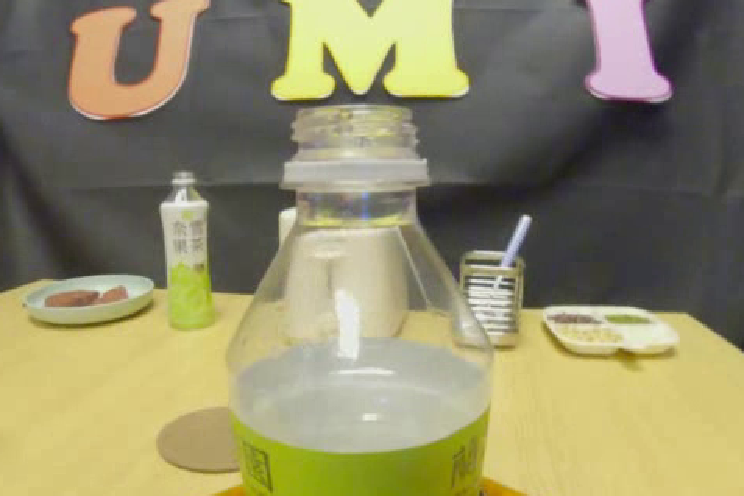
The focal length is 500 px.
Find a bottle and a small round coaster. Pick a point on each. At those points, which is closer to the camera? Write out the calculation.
Bottle: pixel (362, 347), depth ~ 9.8 cm
Small round coaster: pixel (197, 440), depth ~ 33.5 cm
Compare the depths: 9.8 < 33.5
Closer to the camera: bottle
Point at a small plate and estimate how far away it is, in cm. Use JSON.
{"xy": [64, 315], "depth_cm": 58.3}
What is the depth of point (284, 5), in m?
0.745
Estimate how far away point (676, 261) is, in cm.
72.3
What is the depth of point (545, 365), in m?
0.515
